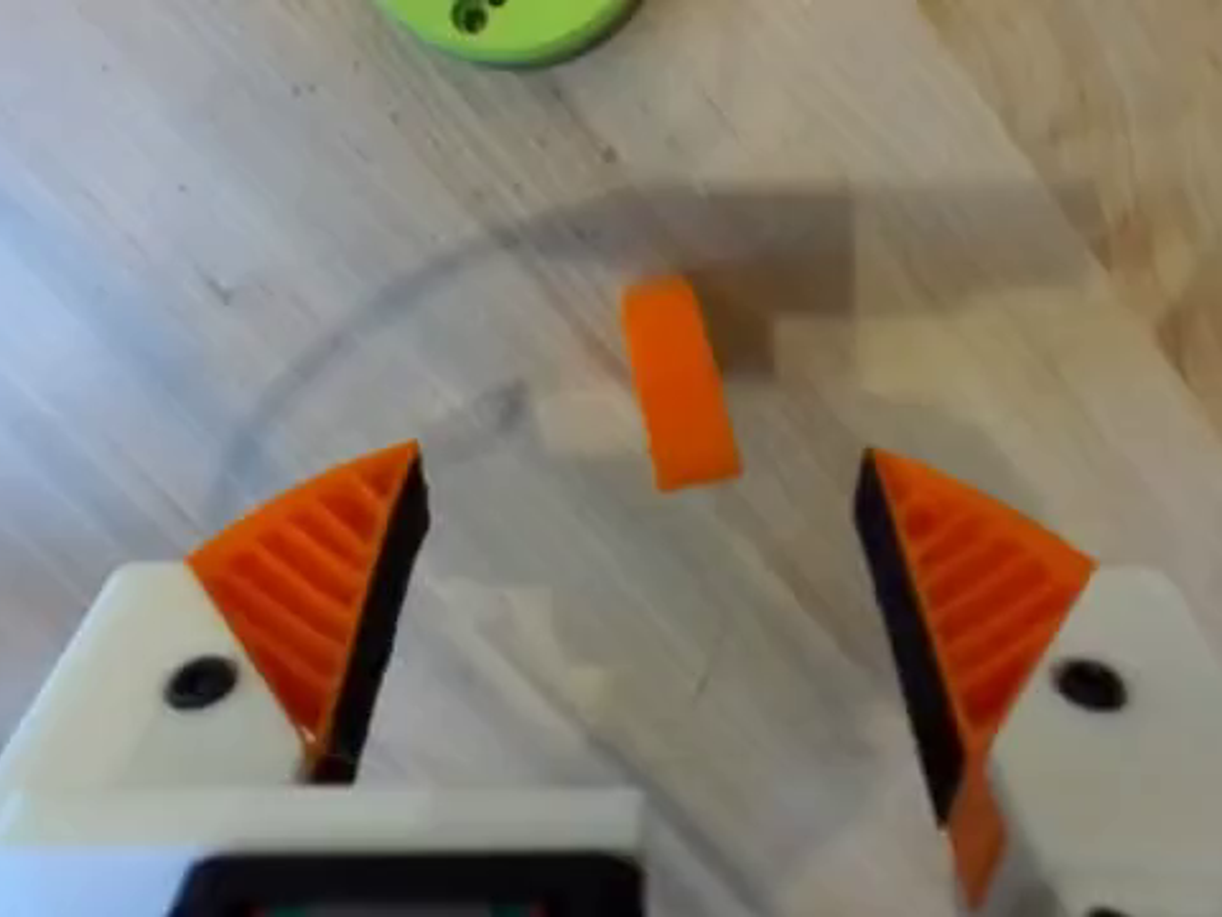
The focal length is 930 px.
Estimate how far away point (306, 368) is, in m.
0.295
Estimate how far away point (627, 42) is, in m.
0.272
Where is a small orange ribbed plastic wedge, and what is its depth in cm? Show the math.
Position in the image: (678, 380)
Opposite edges: (635, 391), (720, 372)
Size in pixels = √((720 − 635)² + (391 − 372)²) = 87 px
Actual size ≈ 2.0 cm
Depth = focal length × actual size / size in pixels = 930 × 2.0 / 87 = 21.4 cm
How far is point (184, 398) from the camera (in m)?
0.297
